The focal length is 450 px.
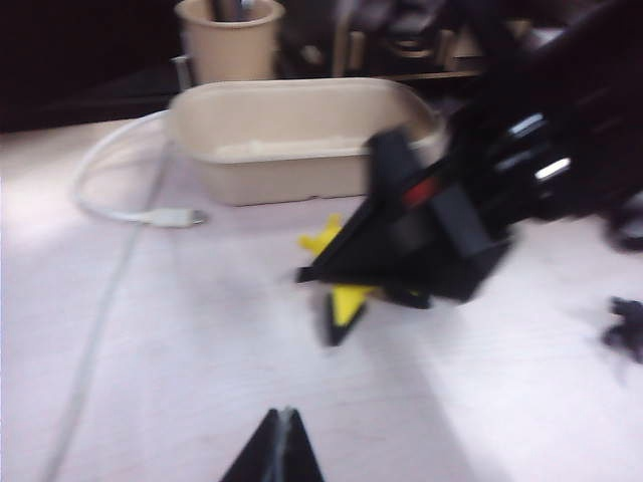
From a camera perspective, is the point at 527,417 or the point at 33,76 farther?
the point at 33,76

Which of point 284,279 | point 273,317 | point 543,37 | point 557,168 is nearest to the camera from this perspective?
point 557,168

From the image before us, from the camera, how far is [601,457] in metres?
0.196

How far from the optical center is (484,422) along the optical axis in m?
0.206

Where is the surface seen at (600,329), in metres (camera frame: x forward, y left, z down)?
(0.248, -0.146, 0.048)

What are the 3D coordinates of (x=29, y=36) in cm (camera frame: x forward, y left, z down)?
(27.7, 18.3, -12.5)

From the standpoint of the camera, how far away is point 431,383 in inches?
8.63

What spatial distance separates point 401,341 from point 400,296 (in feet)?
0.096

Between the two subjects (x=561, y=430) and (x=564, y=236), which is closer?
(x=561, y=430)

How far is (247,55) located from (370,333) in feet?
0.750

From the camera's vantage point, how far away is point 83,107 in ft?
1.230

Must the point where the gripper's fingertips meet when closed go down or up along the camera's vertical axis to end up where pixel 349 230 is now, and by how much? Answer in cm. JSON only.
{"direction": "up", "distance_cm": 4.3}

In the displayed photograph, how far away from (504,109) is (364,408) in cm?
13.8

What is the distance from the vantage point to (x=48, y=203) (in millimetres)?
305

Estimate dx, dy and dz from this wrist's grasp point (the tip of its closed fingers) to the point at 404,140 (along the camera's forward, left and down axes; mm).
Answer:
(60, -35, -73)

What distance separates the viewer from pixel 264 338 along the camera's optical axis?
0.233 metres

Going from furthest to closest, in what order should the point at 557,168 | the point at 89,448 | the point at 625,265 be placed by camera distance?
1. the point at 625,265
2. the point at 89,448
3. the point at 557,168

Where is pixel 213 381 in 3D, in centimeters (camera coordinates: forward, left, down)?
(21.4, 5.4, 6.5)

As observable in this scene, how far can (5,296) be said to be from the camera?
244mm

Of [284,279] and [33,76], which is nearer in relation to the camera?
[284,279]

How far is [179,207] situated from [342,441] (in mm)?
189

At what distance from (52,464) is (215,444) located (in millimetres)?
64

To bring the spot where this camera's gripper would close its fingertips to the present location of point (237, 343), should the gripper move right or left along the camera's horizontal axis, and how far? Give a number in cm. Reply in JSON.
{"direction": "left", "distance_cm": 3.7}

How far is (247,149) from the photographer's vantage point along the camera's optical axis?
13.97 inches

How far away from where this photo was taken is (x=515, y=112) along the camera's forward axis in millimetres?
152

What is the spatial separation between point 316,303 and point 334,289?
1.9 centimetres

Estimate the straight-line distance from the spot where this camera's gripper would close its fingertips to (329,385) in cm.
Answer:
12.4
